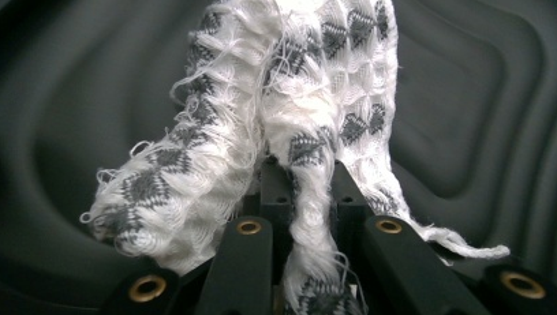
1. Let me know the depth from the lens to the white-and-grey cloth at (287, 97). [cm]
8.8 cm.
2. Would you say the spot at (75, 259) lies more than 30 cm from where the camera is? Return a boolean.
False
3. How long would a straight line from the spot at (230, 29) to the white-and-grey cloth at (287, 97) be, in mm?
27 mm.
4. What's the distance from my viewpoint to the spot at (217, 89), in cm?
9.2 cm.
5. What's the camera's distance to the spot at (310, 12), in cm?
8.9 cm.
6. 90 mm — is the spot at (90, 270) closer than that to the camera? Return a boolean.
False
